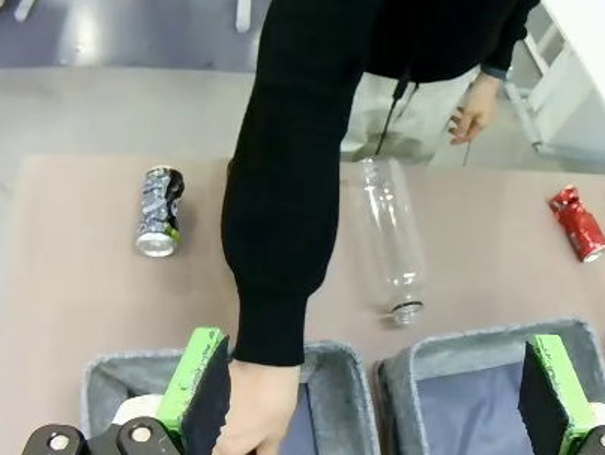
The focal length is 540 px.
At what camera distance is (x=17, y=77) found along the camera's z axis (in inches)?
74.27

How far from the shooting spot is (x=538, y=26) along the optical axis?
255.2 centimetres

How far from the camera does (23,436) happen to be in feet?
1.74

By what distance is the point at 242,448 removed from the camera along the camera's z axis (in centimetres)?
50.5

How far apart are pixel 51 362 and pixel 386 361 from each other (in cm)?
40.0

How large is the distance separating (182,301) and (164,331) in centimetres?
4.5

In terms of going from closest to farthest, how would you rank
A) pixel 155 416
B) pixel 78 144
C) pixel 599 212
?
pixel 155 416
pixel 599 212
pixel 78 144

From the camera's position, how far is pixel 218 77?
2.08 meters

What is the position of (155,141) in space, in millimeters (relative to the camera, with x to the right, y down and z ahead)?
(-523, -299, 1867)

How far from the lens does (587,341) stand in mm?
646

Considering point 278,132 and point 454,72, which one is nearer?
point 278,132

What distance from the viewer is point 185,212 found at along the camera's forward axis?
0.72 metres

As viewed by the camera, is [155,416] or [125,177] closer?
[155,416]

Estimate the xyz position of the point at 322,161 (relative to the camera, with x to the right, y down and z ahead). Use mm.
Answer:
(16, -56, 463)

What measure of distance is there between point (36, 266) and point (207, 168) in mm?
276

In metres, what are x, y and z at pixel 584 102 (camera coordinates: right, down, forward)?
(1.195, -0.527, 2.059)

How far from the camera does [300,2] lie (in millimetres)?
441

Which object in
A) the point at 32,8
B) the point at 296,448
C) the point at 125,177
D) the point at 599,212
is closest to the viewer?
the point at 296,448

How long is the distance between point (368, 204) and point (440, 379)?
0.898 ft

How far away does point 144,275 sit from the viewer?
66.4 cm

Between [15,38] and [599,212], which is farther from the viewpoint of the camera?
[15,38]

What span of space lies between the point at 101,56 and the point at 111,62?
2.42 inches

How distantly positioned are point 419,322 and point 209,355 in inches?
24.30
